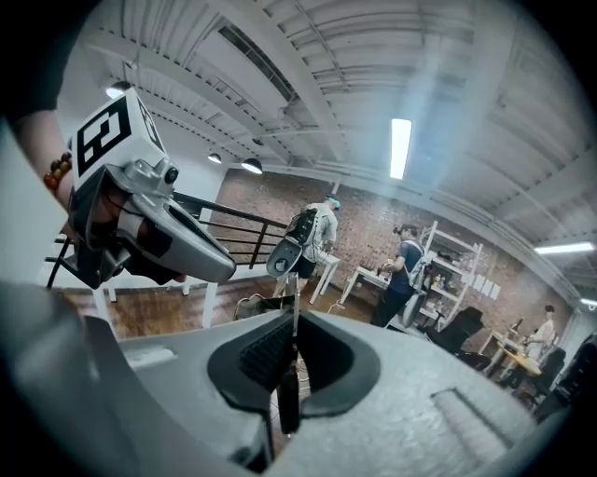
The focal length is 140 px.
farther-by the spot at (x=245, y=171) vs the spot at (x=292, y=117): 305 centimetres
range to the spot at (x=234, y=143): 397 centimetres
greater camera distance (the spot at (x=245, y=147), the spot at (x=288, y=141)): the spot at (x=245, y=147)
far object the spot at (x=289, y=169) vs the spot at (x=177, y=195): the spot at (x=289, y=169)
